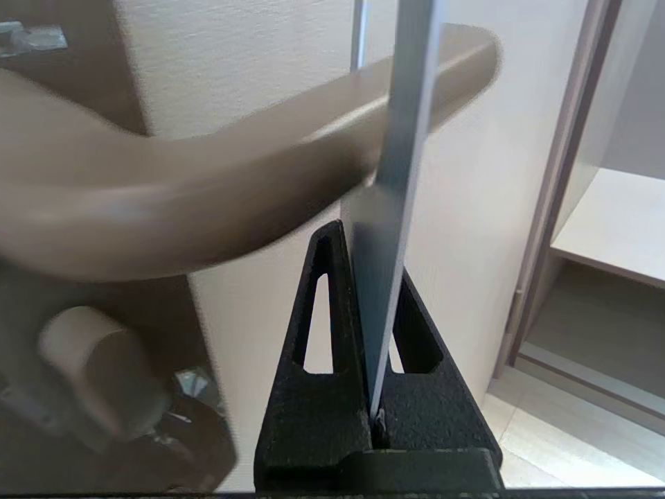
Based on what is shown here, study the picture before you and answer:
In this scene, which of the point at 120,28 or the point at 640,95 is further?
the point at 640,95

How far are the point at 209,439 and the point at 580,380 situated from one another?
1.14m

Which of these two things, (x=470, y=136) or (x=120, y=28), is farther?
(x=470, y=136)

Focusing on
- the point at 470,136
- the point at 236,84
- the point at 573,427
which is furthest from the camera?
the point at 573,427

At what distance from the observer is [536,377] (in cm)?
117.8

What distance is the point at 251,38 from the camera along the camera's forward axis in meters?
0.18

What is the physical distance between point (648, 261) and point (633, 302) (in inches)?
16.47

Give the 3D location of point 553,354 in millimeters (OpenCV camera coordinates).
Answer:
(560, 268, 1173)

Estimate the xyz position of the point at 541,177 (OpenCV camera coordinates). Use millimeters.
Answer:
(381, -131, 849)

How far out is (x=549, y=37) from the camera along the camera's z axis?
59.3cm

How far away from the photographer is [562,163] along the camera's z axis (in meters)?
0.87

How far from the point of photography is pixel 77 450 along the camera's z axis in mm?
150

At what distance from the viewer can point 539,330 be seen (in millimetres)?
1237

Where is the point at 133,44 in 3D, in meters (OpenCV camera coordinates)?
(-0.061, -0.063, 0.135)

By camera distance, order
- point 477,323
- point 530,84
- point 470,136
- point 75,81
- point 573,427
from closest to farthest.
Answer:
1. point 75,81
2. point 470,136
3. point 530,84
4. point 477,323
5. point 573,427

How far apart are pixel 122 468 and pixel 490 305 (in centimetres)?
73.7

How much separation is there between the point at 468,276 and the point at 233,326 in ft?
1.48

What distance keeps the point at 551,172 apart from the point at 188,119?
84.9 centimetres

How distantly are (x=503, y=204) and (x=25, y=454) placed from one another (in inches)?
24.89

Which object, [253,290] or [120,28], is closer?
[120,28]

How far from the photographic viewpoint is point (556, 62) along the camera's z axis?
0.67 meters

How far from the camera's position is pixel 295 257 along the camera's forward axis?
23.8 centimetres

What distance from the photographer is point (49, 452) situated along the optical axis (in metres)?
0.14
